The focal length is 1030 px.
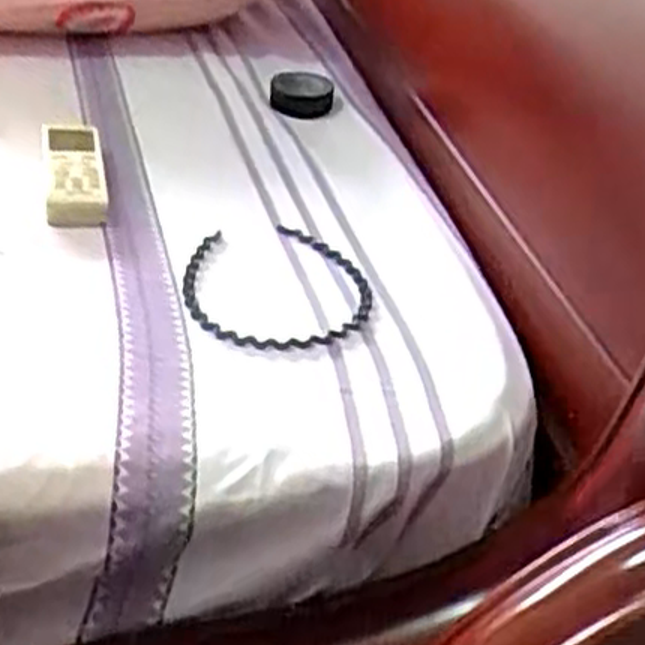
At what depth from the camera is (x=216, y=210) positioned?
0.758 m

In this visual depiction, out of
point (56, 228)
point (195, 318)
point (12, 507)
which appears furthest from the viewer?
point (56, 228)

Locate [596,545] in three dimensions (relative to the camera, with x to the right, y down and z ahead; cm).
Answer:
(11.8, 9.6, 45.0)

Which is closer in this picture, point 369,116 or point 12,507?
point 12,507

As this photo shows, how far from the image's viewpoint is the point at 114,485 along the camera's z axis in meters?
0.514

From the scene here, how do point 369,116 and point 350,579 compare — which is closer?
point 350,579

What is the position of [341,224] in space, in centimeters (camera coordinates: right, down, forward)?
(1.4, -7.6, 79.2)

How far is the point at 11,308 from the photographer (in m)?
0.675

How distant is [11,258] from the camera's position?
0.665 metres

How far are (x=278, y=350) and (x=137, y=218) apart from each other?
0.193 m

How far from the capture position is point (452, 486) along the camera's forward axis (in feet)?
1.871

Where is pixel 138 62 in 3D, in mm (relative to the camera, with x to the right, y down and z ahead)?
(-177, -250, 975)

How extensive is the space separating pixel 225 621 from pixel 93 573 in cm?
9.8

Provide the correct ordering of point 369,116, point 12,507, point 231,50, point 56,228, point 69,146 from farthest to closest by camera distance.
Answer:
point 231,50 > point 369,116 > point 69,146 > point 56,228 > point 12,507

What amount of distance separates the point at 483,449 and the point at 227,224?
278 mm

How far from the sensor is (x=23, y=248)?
667 millimetres

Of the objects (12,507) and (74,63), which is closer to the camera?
(12,507)

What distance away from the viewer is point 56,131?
0.796 metres

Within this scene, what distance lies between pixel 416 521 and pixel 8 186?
1.259 feet

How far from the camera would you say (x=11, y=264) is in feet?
2.190

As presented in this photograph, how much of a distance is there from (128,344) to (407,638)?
22.4 centimetres

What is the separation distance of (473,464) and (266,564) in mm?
126

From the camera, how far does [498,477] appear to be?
1.924 feet
